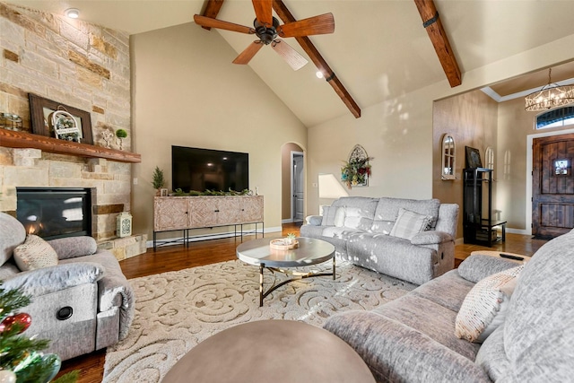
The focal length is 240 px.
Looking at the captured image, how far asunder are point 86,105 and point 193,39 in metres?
2.57

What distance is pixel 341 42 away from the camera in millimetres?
4195

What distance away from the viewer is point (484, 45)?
3.27 meters

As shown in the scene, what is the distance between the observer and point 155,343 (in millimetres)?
1646

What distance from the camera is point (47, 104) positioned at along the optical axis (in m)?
2.90

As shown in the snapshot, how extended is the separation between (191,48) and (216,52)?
0.55 meters

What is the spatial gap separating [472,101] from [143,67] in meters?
6.64

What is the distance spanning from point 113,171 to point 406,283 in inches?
174

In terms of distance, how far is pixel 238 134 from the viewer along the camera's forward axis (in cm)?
557

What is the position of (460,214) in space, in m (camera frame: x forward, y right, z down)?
(4.91, 3.52, 0.47)

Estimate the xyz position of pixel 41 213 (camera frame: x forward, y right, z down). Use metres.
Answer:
(2.95, -2.99, 0.27)

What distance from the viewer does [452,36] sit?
337 cm

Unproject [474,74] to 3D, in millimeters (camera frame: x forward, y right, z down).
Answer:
(3641, 2831, -1757)

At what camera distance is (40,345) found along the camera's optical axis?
2.12ft

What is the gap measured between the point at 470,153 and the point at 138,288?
6.24m

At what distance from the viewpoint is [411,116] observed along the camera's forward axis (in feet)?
14.6

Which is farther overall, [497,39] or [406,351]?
[497,39]

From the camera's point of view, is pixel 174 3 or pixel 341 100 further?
pixel 341 100

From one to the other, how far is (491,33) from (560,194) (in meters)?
4.58

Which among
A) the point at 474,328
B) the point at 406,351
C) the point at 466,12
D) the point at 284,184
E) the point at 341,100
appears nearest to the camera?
the point at 406,351

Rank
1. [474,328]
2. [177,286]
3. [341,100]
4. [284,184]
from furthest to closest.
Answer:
[284,184] → [341,100] → [177,286] → [474,328]

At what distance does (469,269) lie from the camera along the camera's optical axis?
5.63ft

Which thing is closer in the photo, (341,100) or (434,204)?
(434,204)
